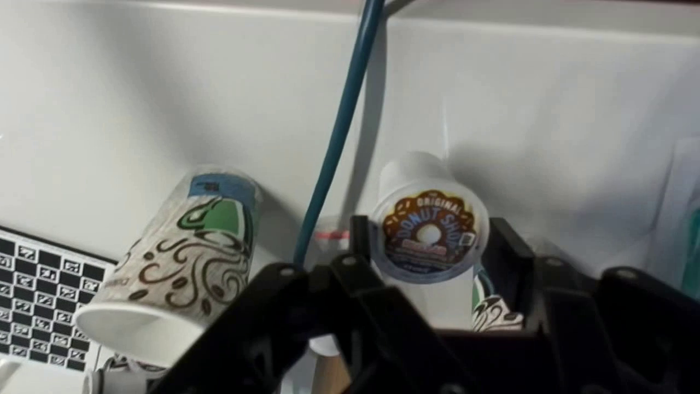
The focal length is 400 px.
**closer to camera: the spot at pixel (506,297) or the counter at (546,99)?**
The spot at pixel (506,297)

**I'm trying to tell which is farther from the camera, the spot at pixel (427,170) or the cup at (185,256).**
The cup at (185,256)

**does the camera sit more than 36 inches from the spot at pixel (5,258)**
No

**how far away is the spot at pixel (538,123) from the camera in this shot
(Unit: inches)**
8.6 inches

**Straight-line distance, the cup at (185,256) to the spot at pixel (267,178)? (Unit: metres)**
0.084 metres

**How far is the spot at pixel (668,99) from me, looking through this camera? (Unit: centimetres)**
19.9 centimetres

